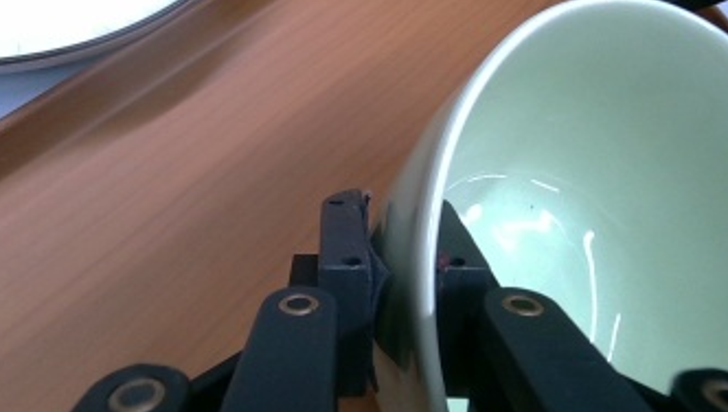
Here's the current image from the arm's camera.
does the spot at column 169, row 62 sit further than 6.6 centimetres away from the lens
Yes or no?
Yes.
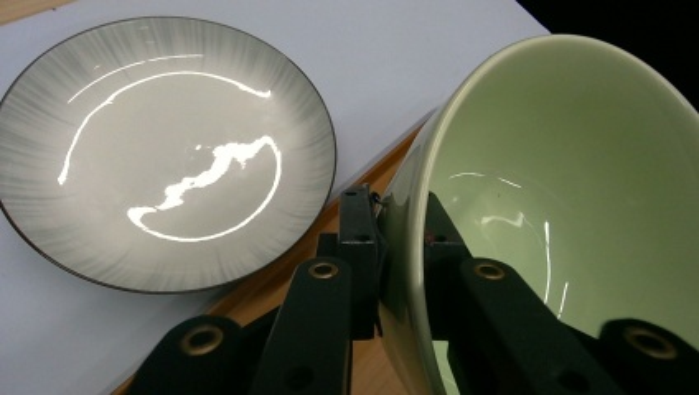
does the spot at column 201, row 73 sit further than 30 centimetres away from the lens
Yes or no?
No.
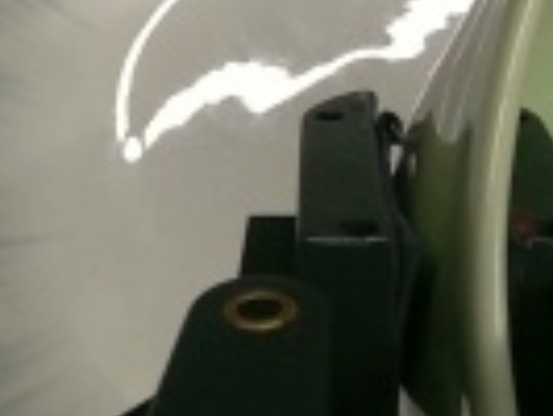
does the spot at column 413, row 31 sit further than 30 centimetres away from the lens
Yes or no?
No.
